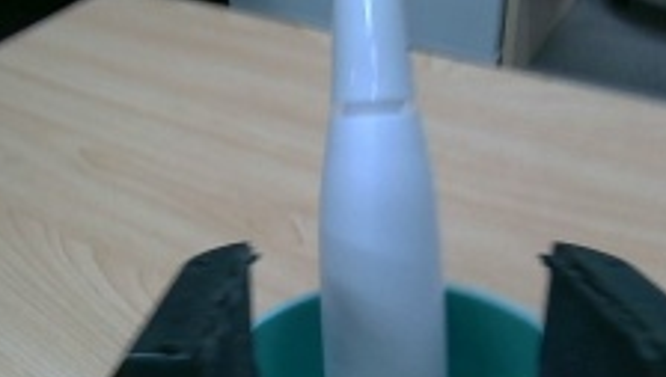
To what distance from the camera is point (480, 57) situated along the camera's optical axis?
1.38 meters

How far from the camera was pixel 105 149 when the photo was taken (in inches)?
14.43

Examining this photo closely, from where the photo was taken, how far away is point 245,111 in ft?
1.27

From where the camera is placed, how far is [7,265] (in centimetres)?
29.8

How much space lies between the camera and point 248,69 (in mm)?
426

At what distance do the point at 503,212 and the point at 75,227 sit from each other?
206mm

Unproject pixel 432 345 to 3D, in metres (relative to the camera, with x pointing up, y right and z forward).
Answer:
(-0.027, 0.017, 0.109)

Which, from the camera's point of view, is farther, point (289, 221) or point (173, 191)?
point (173, 191)

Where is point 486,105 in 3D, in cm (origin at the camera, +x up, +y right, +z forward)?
(4.7, 8.7, 37.2)

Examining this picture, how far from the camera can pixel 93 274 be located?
289mm

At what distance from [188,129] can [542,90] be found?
20.6cm

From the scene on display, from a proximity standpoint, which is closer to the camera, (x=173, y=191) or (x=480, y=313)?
(x=480, y=313)

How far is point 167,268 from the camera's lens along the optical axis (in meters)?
0.29

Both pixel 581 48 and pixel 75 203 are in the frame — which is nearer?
pixel 75 203

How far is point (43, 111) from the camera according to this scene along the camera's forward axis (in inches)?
15.90

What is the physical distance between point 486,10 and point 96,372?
1221 mm

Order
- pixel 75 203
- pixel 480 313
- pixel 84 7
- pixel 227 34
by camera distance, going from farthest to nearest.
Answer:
1. pixel 84 7
2. pixel 227 34
3. pixel 75 203
4. pixel 480 313

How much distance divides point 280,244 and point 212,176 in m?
0.07

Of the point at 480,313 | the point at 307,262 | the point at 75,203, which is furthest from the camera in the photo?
the point at 75,203

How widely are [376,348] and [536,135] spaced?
26.7 cm

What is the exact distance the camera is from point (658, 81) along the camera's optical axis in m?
1.42

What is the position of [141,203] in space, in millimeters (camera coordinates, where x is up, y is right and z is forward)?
(-8, -96, 326)

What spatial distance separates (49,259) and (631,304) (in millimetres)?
278
